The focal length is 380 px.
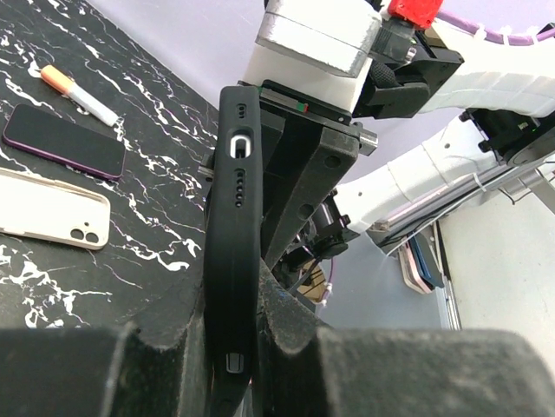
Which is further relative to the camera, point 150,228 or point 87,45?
point 87,45

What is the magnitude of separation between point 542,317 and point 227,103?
8.665 ft

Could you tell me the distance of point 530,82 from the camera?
356mm

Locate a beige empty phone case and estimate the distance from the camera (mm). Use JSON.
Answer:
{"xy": [36, 207], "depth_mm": 393}

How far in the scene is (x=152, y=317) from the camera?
7.8 centimetres

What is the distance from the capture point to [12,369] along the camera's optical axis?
29mm

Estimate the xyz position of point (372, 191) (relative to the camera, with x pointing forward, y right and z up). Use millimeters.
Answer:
(522, 126, 23)

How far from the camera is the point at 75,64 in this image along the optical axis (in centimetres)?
55.5

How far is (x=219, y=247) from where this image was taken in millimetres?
86

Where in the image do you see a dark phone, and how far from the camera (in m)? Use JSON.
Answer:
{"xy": [62, 141], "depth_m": 0.456}

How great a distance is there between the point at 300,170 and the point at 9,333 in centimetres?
17.2

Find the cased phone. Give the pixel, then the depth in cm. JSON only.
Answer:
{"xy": [235, 200], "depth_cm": 9.0}

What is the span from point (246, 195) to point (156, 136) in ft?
1.792

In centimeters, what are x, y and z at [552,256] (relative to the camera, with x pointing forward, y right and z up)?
(242.5, 164.9, -29.1)

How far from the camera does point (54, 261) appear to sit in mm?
380

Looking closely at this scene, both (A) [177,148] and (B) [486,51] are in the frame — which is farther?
(A) [177,148]

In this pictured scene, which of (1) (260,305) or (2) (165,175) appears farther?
(2) (165,175)

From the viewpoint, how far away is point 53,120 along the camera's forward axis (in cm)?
46.5

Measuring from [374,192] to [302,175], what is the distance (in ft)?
1.139

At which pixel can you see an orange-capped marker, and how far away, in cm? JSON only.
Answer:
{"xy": [77, 93], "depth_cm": 50.7}

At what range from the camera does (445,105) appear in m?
0.345
